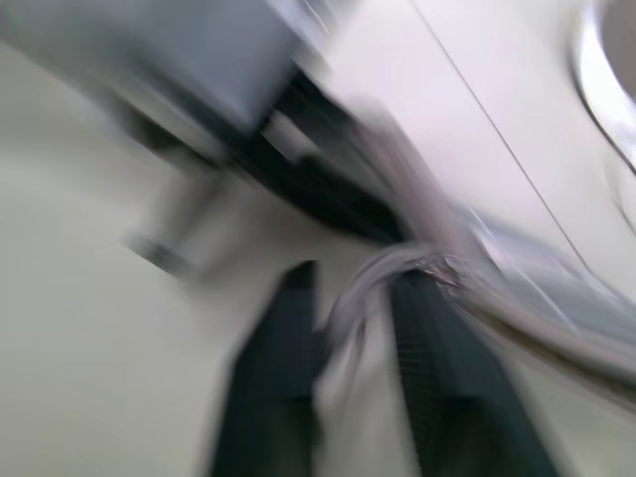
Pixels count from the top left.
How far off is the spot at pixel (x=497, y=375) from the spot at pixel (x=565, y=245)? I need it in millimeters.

Looks like 227 millimeters.

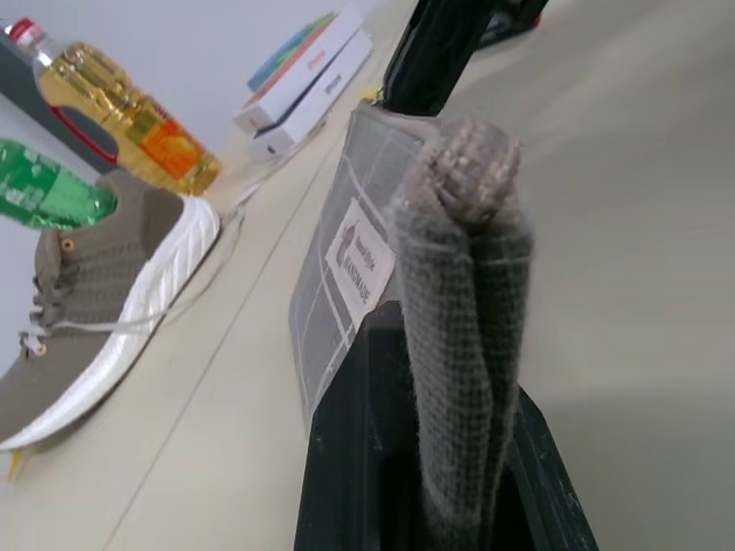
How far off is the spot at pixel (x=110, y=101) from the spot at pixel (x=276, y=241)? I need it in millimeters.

Looks like 361 millimeters.

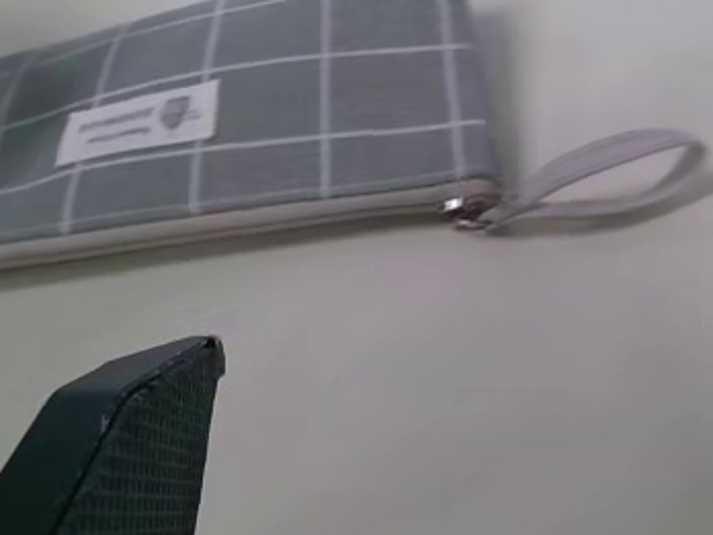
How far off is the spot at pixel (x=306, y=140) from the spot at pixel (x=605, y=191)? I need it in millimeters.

Looks like 91 millimeters.

